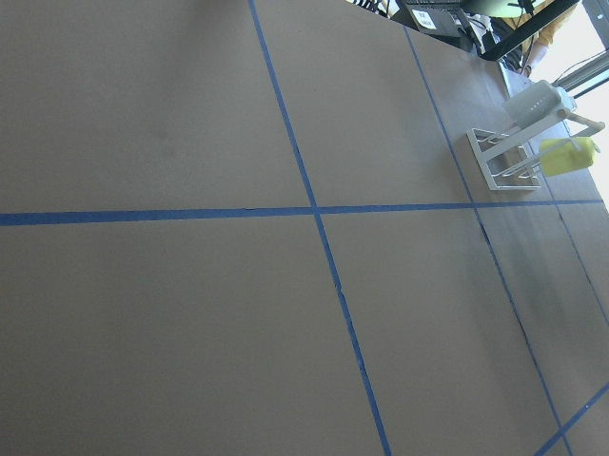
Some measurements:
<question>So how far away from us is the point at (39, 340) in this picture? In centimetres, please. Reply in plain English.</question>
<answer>From where the picture was taken, the point at (39, 340) is about 32 cm away.</answer>
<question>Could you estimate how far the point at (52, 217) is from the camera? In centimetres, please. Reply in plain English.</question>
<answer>In this image, the depth of the point at (52, 217) is roughly 35 cm.</answer>
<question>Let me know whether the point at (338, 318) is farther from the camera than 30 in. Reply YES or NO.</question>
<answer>NO</answer>
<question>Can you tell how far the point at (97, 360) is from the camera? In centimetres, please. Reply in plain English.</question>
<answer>Looking through the camera, the point at (97, 360) is about 33 cm away.</answer>
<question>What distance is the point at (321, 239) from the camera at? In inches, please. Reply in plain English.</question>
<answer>From where the picture was taken, the point at (321, 239) is about 21 in away.</answer>
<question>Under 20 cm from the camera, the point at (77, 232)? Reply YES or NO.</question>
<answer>NO</answer>
